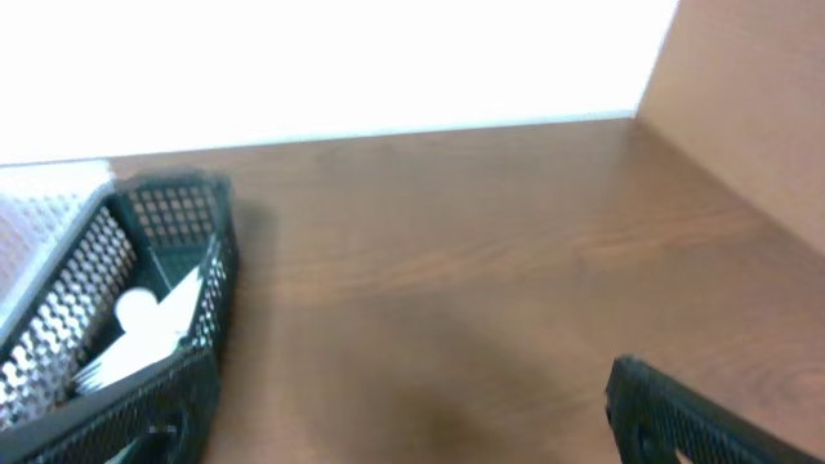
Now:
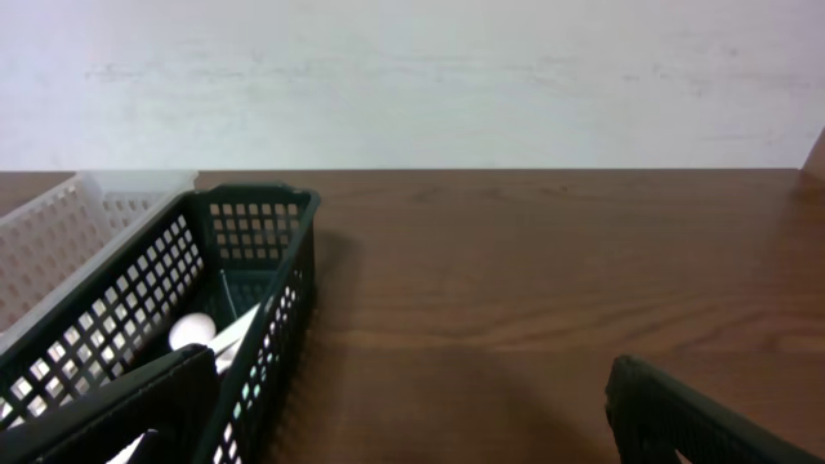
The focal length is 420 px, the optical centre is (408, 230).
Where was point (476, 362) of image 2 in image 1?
[374, 296]
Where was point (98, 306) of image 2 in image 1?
[51, 297]
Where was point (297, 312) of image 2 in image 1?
[226, 277]
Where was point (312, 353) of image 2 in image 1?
[244, 307]
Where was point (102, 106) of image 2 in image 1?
out of view
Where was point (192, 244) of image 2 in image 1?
[117, 229]
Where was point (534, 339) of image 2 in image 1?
[417, 273]
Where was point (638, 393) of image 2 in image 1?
on the gripper
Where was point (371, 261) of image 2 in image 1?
[284, 223]
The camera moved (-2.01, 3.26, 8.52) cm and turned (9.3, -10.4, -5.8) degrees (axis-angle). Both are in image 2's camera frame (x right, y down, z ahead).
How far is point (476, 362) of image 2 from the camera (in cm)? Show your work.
In image 1: (374, 296)
Lens distortion: small
Corrected for the turn = (374, 296) rotated by (-9.3, 10.4, 5.8) degrees = (440, 368)
Shift in x = 440 - 476 = -36 px
Pixels from centre = 440 - 408 = 32 px
Depth = (focal length * move right - pixels from centre * move ahead) / shift = (420 * (-2.01) - 32 * 8.52) / (-36) = (-844.2 - 272.64) / (-36) = -1116.84 / (-36) = 31.0 cm
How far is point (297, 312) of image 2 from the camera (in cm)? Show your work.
In image 1: (226, 277)
Lens distortion: small
Corrected for the turn = (226, 277) rotated by (-9.3, 10.4, 5.8) degrees = (300, 328)
Shift in y = 328 - 312 = 16 px
Pixels from centre = 328 - 230 = 98 px
Depth = (focal length * move down - pixels from centre * move ahead) / shift = (420 * 3.26 - 98 * 8.52) / 16 = (1369.2 - 834.96) / 16 = 534.24 / 16 = 33.4 cm
